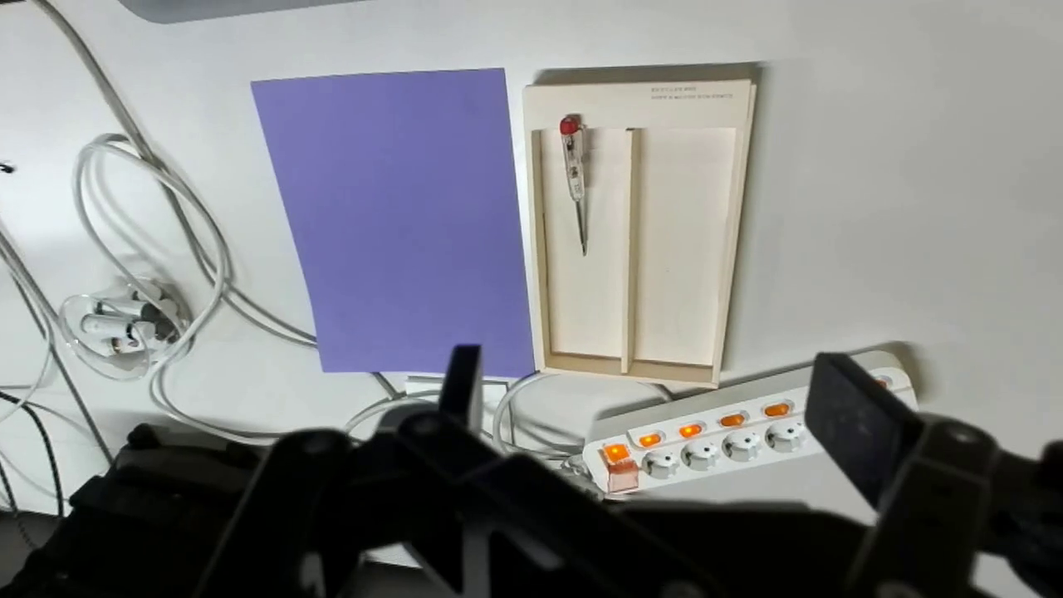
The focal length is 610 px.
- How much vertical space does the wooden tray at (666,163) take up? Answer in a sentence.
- As it sits, the wooden tray at (666,163) is 2.7 centimeters tall.
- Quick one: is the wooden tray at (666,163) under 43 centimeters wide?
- Yes
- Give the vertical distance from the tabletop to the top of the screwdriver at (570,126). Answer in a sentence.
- Measured up from the tabletop, the highest point of the screwdriver at (570,126) is at 3.0 centimeters.
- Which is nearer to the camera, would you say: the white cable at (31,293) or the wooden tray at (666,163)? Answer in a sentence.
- Looking at the white cable at (31,293) and the wooden tray at (666,163), what sits nearer the lens is the wooden tray.
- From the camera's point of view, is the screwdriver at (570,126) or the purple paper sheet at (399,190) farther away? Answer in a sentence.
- Of the two, the purple paper sheet at (399,190) and the screwdriver at (570,126), the farther is the purple paper sheet.
